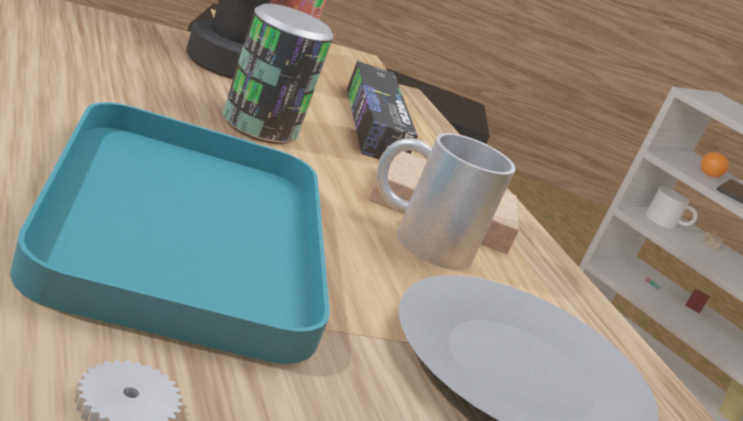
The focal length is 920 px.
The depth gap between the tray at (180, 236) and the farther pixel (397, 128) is 27cm.
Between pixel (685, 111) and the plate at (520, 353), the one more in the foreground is the plate at (520, 353).
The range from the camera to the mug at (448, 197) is 72cm.
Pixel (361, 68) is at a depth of 104cm.
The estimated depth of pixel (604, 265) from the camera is 241cm.
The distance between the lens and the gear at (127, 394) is 47cm.
